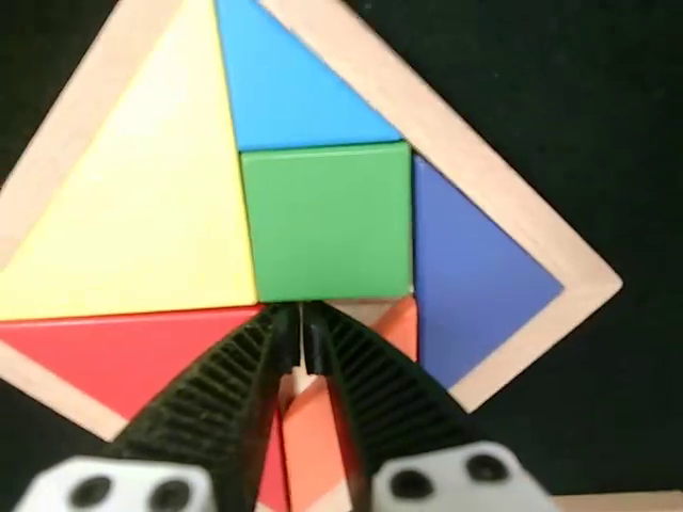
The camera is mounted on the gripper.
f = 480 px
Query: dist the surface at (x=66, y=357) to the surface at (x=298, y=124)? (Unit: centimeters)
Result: 8.3 cm
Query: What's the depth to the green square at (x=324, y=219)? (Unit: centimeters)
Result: 11.3 cm
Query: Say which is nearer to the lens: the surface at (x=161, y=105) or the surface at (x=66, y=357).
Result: the surface at (x=161, y=105)
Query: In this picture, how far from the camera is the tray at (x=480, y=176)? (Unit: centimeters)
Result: 11.2 cm
